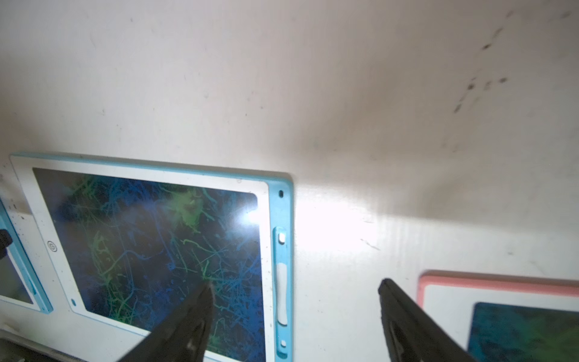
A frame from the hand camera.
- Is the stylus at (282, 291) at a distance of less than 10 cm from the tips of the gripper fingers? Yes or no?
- Yes
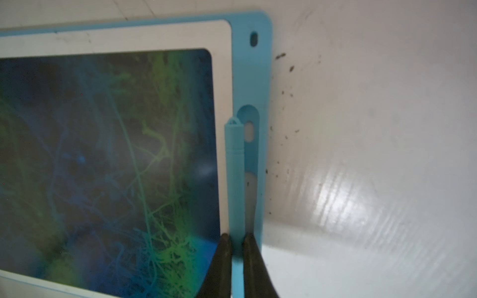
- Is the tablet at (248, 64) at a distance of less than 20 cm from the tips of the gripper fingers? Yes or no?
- Yes
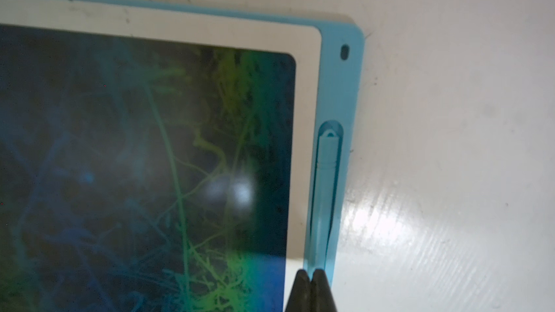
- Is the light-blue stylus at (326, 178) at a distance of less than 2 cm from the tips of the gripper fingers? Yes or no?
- No
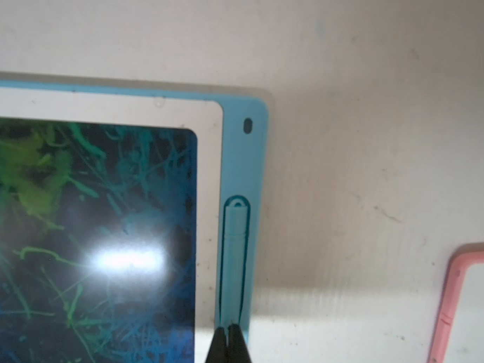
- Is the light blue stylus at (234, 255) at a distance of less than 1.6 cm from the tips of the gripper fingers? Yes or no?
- No
